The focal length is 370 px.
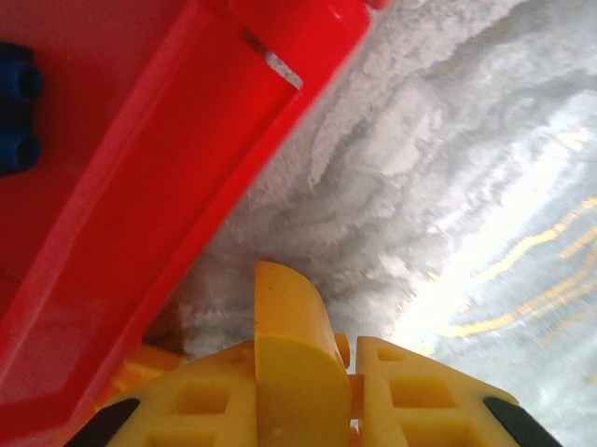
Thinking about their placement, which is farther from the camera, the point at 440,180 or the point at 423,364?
the point at 440,180

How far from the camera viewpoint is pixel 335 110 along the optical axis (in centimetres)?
9.3

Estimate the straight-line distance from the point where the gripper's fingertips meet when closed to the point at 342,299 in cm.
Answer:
2.3

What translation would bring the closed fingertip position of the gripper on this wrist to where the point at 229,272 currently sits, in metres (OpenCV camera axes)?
(-0.023, -0.021, 0.016)

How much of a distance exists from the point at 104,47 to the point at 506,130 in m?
0.103

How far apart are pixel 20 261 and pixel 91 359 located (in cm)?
5.4

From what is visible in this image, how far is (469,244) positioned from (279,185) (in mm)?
56

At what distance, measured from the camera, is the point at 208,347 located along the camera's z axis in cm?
11.7

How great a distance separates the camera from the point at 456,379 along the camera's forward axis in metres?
0.067

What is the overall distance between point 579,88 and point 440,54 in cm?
3.5

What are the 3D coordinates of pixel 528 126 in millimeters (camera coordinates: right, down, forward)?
(57, -25, 92)

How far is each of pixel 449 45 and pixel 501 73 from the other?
0.015 meters

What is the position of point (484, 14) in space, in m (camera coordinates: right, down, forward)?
(0.043, -0.049, 0.085)

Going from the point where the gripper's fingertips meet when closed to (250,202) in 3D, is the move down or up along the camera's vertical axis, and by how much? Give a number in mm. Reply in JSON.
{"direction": "up", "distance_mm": 41}

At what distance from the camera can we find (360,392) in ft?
0.235

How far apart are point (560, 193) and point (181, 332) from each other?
0.385 ft

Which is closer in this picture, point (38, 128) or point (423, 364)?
point (423, 364)

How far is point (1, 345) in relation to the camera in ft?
0.209

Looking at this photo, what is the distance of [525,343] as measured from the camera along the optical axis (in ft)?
0.364

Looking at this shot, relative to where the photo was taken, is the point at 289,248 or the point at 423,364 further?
the point at 289,248

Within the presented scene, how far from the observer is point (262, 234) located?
10.4cm

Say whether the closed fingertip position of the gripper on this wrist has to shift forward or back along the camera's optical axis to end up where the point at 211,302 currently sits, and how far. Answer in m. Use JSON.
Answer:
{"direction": "forward", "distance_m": 0.019}

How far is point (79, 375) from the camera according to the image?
7.5cm

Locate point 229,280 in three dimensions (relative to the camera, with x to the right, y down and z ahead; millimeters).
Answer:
(-22, 17, 110)

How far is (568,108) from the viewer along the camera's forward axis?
3.54 inches
